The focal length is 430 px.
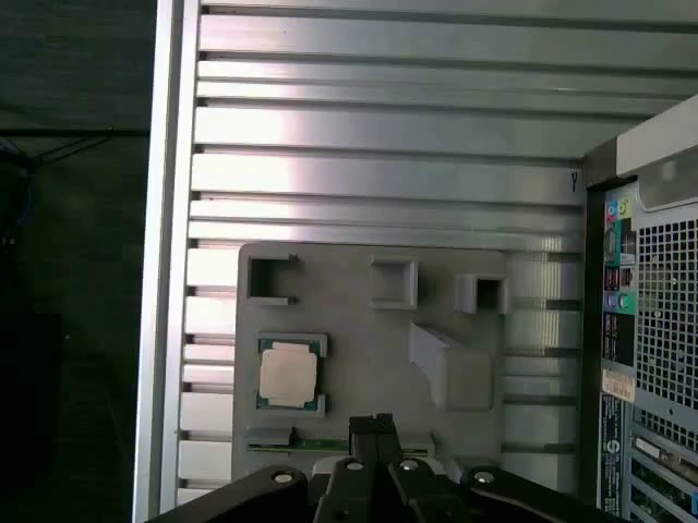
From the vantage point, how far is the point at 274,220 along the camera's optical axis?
36.2cm

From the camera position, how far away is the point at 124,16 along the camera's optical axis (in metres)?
1.24

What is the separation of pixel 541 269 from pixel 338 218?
0.17 metres

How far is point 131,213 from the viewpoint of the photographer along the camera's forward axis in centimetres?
121.2

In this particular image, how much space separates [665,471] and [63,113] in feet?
4.96

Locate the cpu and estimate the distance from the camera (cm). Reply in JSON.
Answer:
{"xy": [289, 376], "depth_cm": 33.5}

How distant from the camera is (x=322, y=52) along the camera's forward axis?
36.4 centimetres

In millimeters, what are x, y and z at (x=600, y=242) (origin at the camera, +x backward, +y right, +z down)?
(-340, 201, -19)

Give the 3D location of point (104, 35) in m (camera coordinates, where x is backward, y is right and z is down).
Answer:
(-1.239, -0.703, -0.669)

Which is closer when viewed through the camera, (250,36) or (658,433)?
(658,433)

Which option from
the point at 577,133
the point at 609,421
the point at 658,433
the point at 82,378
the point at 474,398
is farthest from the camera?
the point at 82,378

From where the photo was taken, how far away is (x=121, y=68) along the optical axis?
1234 mm

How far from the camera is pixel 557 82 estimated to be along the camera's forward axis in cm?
36.3

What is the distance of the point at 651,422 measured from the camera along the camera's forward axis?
0.30 meters

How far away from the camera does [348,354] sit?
35.0cm

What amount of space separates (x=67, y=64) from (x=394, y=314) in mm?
1377

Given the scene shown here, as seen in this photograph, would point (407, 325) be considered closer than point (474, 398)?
No

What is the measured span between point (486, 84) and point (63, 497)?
1.46m
